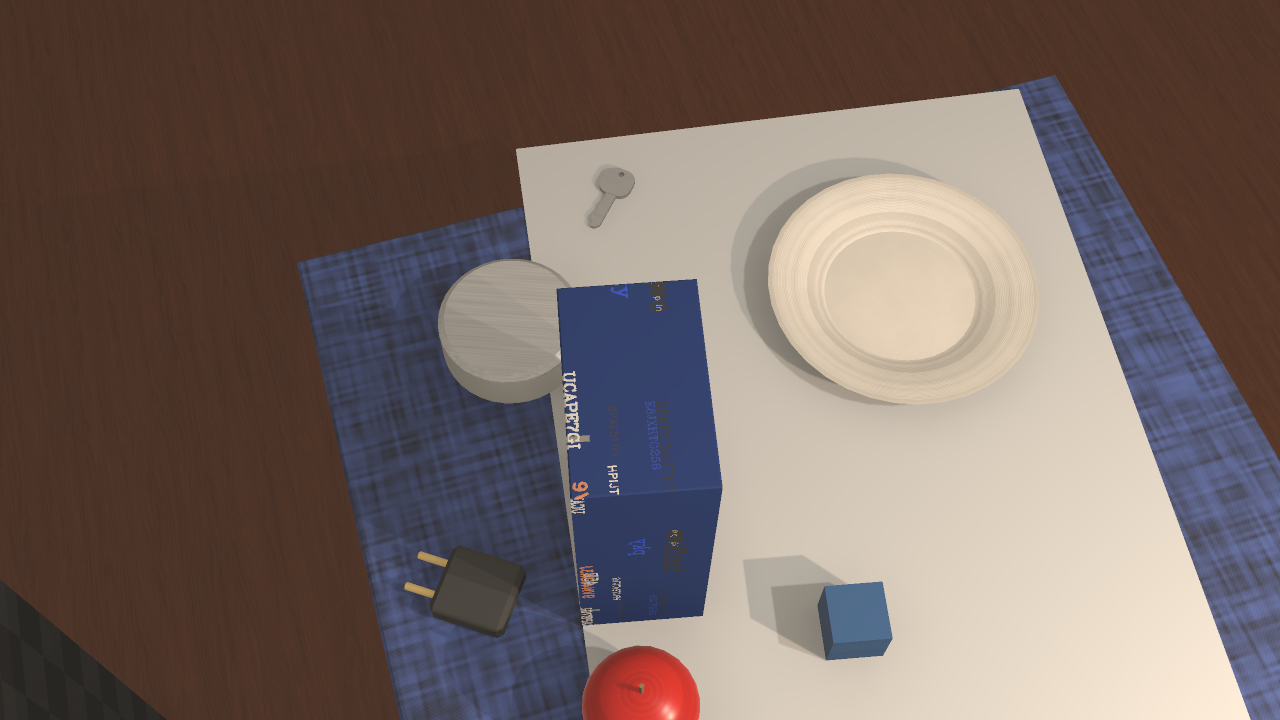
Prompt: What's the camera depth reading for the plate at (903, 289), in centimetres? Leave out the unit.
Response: 85.7

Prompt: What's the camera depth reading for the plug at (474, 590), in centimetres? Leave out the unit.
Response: 75.1

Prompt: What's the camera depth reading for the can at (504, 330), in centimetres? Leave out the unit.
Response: 80.5

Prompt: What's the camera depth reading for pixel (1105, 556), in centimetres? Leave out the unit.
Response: 77.8

